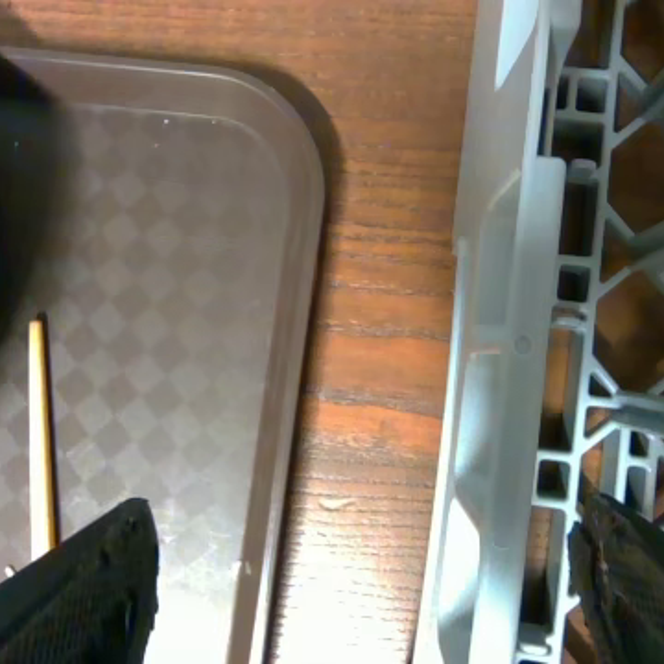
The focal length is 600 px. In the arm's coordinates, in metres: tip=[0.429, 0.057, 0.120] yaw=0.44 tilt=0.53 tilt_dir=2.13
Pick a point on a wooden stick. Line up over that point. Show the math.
Wooden stick: at (43, 506)
Going straight down, the gripper lands at: (379, 456)
Gap right in the image ≈ -0.128 m
Gap up in the image ≈ -0.021 m
Image right, in the arm's axes = (cos(yaw), sin(yaw)) = (cos(0.44), sin(0.44)) = (0.905, 0.426)
Image up, in the arm's axes = (-sin(yaw), cos(yaw)) = (-0.426, 0.905)
Move = gap right × image right + gap up × image up = -0.128 × (0.905, 0.426) + (-0.021) × (-0.426, 0.905) = (-0.107, -0.074) m
Goal = tip + move = (0.429, 0.057) + (-0.107, -0.074) = (0.322, -0.017) m
Distance to move = √((-0.107)² + (-0.074)²) = 0.130 m
Lined up to begin with (within 0.02 m)? 0.130 ≥ 0.02, so no
